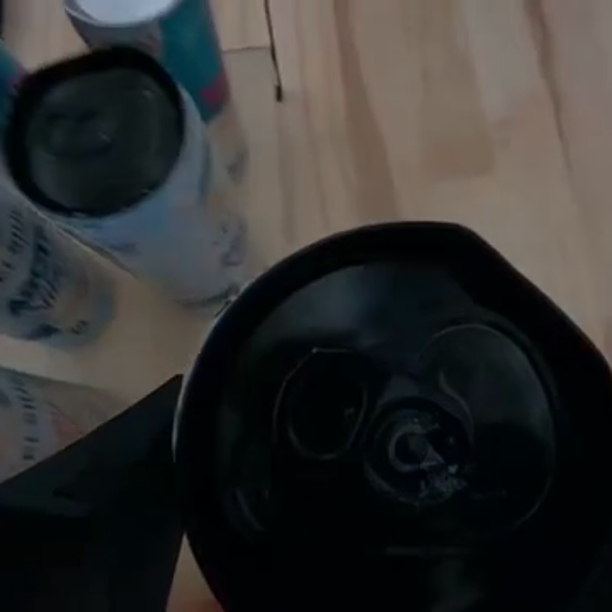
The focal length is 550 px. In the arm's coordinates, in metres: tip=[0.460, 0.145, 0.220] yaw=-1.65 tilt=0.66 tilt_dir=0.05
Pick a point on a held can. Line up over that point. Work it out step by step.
Held can: at (395, 408)
Spot straight below the gripper: (364, 407)
Gap right in the image ≈ 0.004 m
Gap up in the image ≈ -0.006 m
Image right, in the arm's axes = (cos(yaw), sin(yaw)) = (cos(-1.65), sin(-1.65)) = (-0.079, -0.997)
Image up, in the arm's axes = (-sin(yaw), cos(yaw)) = (0.997, -0.079)
Move = gap right * image right + gap up * image up = 0.004 * (-0.079, -0.997) + (-0.006) * (0.997, -0.079) = (-0.006, -0.004) m
Goal = tip + move = (0.460, 0.145) + (-0.006, -0.004) = (0.454, 0.141) m
Distance to move = sqrt((-0.006)^2 + (-0.004)^2) = 0.007 m
Lined up already (within 0.02 m)? 0.007 < 0.02, so yes
